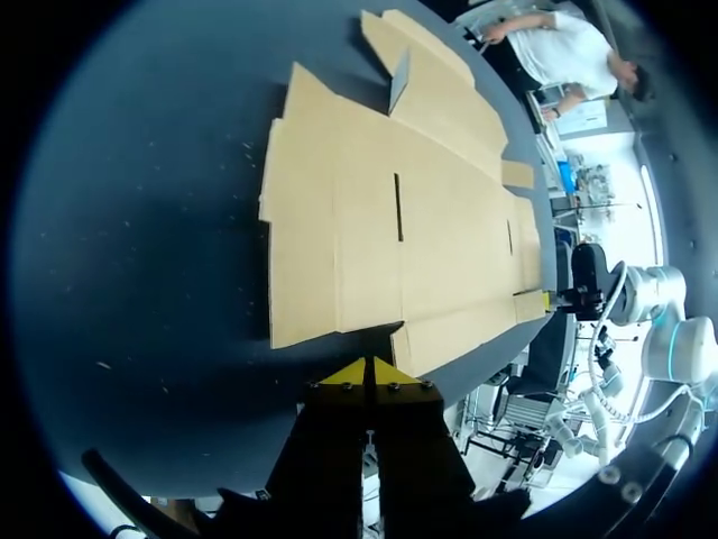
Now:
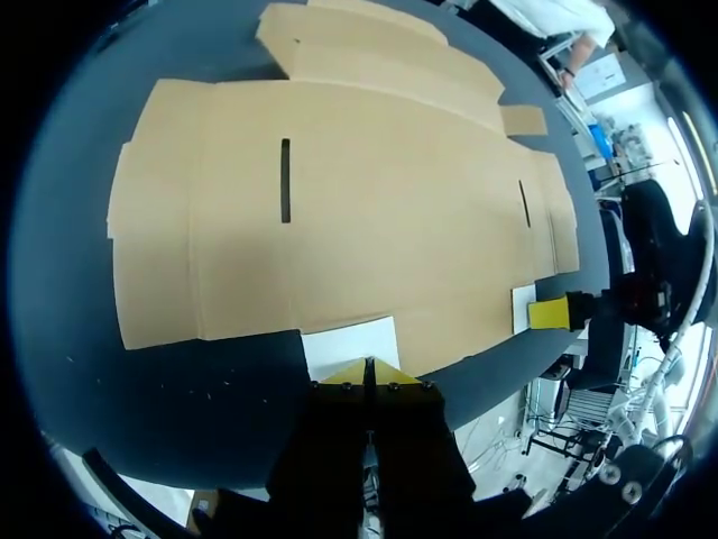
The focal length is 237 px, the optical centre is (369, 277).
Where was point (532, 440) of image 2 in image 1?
[470, 441]
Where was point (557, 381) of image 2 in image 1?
[496, 386]
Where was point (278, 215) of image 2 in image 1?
[396, 235]
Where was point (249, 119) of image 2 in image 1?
[368, 141]
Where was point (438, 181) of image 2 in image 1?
[469, 221]
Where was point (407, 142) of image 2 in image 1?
[456, 189]
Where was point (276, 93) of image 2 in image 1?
[382, 122]
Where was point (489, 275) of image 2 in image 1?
[489, 288]
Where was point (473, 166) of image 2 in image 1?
[486, 210]
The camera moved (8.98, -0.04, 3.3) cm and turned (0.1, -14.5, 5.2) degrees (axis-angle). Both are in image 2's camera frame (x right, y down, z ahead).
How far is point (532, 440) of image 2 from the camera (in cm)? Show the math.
In image 1: (470, 441)
Lens distortion: too large to triangulate
Estimated depth ≈ 123.4 cm
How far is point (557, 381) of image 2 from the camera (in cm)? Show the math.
In image 1: (496, 386)
Lens distortion: too large to triangulate
Estimated depth ≈ 98.1 cm
